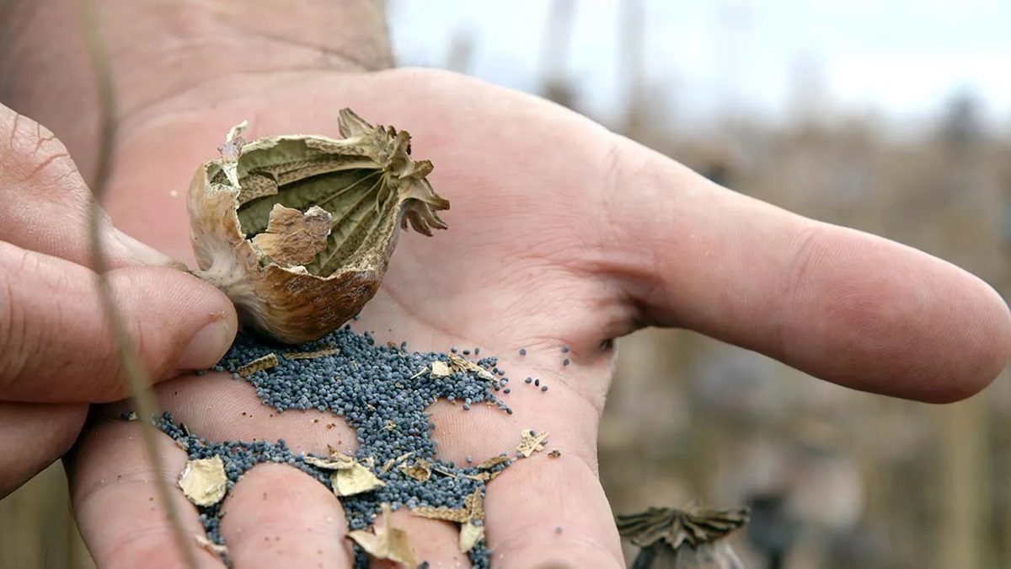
The estimated depth of the pile of poppy seeds at [377, 426] from the camera is 21.9 cm.
The papery pod fragment at [307, 222] is roughly 3.5 cm across.
The longest visible dimension of the pile of poppy seeds at [377, 426] is 5.7 cm.
The papery pod fragment at [307, 222] lies at roughly 22.7 cm from the camera.
